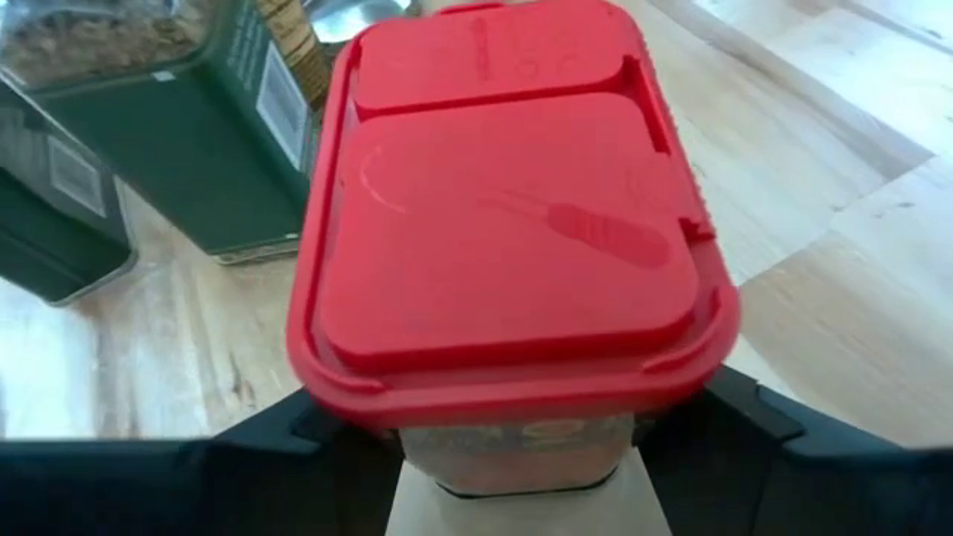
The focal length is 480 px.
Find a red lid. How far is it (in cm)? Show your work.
Pixel: (507, 231)
Endpoints: (305, 226), (699, 199)
Apparent span = √((699 − 305)² + (226 − 199)²) = 395 px
True span ≈ 5.1 cm
Distance = focal length × true span / apparent span = 480 × 5.1 / 395 = 6.2 cm
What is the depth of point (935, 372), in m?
0.113
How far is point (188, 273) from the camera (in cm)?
16.5
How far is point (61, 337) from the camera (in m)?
0.158
